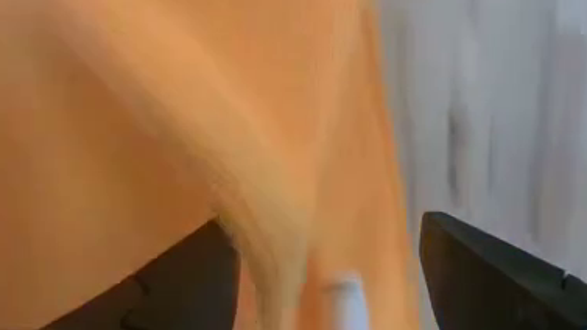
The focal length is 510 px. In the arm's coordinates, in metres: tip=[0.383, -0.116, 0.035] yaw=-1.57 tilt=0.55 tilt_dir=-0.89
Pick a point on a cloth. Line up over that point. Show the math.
Cloth: at (83, 77)
Going straight down, the gripper lands at: (250, 201)
Offset right in the image ≈ -0.047 m
Offset up in the image ≈ 0.035 m
Image right, in the arm's axes = (cos(yaw), sin(yaw)) = (cos(-1.57), sin(-1.57)) = (0.001, -1.000)
Image up, in the arm's axes = (-sin(yaw), cos(yaw)) = (1.000, 0.001)
Move = offset right × image right + offset up × image up = -0.047 × (0.001, -1.000) + 0.035 × (1.000, 0.001) = (0.035, 0.047) m
Goal = tip + move = (0.383, -0.116) + (0.035, 0.047) = (0.418, -0.069) m
Length of the move = √(0.035² + 0.047²) = 0.059 m
Already lined up (within 0.02 m)? 0.059 ≥ 0.02, so no
